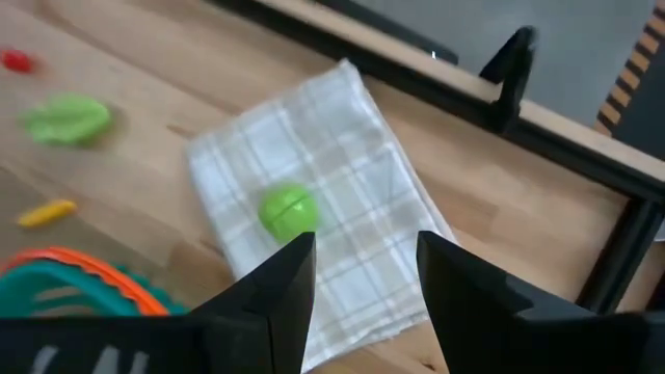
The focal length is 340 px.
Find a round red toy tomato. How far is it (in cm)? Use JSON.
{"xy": [17, 61], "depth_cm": 37.2}
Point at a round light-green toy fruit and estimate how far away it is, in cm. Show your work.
Pixel: (287, 211)
Edges: (261, 223), (314, 200)
Apparent span = √((314 − 261)² + (223 − 200)²) = 58 px
True span ≈ 5.0 cm
Depth = focal length × true span / apparent span = 340 × 5.0 / 58 = 29.3 cm
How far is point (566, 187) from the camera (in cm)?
32.4
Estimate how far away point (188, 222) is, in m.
0.358
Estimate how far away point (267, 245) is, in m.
0.323
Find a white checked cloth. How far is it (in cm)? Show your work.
Pixel: (315, 140)
Edges: (262, 104), (388, 336)
Apparent span = √((388 − 262)² + (336 − 104)²) = 264 px
True span ≈ 25.3 cm
Depth = focal length × true span / apparent span = 340 × 25.3 / 264 = 32.6 cm
